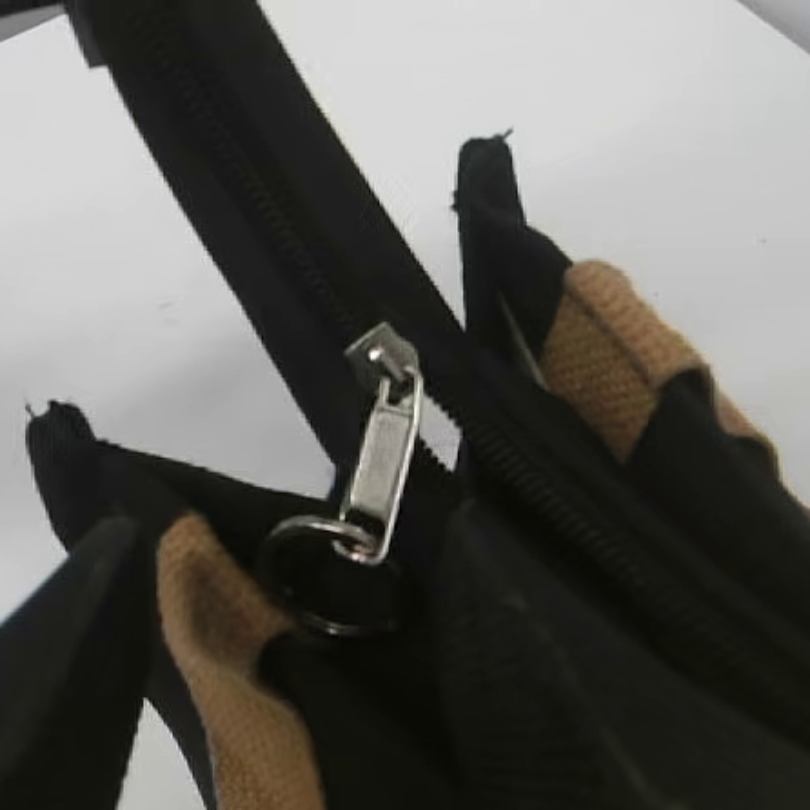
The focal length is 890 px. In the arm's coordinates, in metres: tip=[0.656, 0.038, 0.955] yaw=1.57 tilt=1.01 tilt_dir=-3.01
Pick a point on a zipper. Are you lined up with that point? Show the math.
Zipper: at (378, 464)
Where the gripper would land if lowered straight down: (301, 597)
Gap right in the image ≈ 0.013 m
Gap up in the image ≈ 0.014 m
Image right, in the arm's axes = (cos(yaw), sin(yaw)) = (cos(1.57), sin(1.57)) = (0.001, 1.000)
Image up, in the arm's axes = (-sin(yaw), cos(yaw)) = (-1.000, 0.001)
Move = gap right × image right + gap up × image up = 0.013 × (0.001, 1.000) + 0.014 × (-1.000, 0.001) = (-0.014, 0.013) m
New position = tip + move = (0.656, 0.038) + (-0.014, 0.013) = (0.642, 0.051) m
Length of the move = √((-0.014)² + 0.013²) = 0.019 m
Lined up (within 0.02 m)? 0.019 < 0.02, so yes
